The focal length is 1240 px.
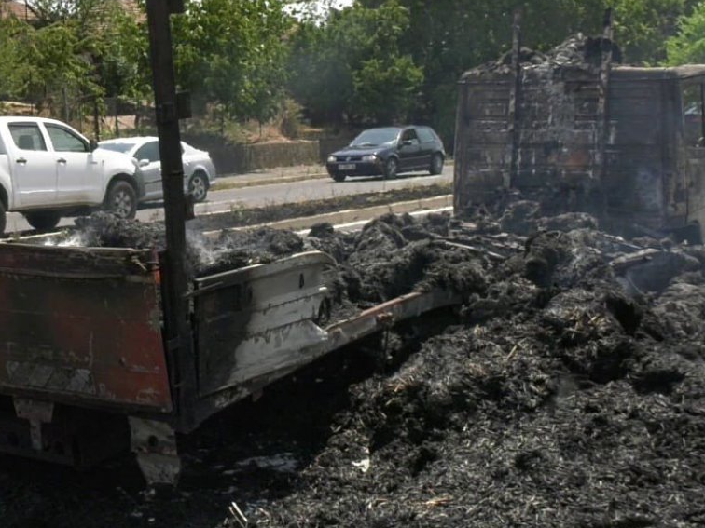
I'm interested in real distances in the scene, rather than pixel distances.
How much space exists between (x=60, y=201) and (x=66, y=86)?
1677cm

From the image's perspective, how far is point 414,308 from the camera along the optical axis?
7.07 metres

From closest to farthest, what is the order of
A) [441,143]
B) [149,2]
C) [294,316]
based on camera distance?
1. [149,2]
2. [294,316]
3. [441,143]

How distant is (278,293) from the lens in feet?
19.0

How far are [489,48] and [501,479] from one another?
144ft

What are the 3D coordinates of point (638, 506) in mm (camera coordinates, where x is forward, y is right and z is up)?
(5450, 1268, -1076)

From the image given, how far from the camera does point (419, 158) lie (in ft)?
113

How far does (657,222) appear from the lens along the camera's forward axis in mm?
11019

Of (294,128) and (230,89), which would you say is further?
(294,128)

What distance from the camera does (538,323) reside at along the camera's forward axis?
7120mm

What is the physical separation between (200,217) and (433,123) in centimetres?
3257

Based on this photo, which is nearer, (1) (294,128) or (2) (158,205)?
(2) (158,205)

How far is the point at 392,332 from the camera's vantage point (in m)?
7.17

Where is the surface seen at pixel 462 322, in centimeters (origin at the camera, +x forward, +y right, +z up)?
(748, 66, -36)

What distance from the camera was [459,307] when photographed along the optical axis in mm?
7520

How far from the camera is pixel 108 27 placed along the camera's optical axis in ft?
142

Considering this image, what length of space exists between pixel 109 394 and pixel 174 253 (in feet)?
2.27

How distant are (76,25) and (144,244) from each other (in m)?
36.4

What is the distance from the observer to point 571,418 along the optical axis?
6.31 m

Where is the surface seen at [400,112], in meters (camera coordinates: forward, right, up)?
(46.97, 1.82, 5.75)

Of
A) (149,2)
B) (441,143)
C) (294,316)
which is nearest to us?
(149,2)

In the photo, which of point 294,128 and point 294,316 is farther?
point 294,128

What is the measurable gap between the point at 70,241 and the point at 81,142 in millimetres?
13450
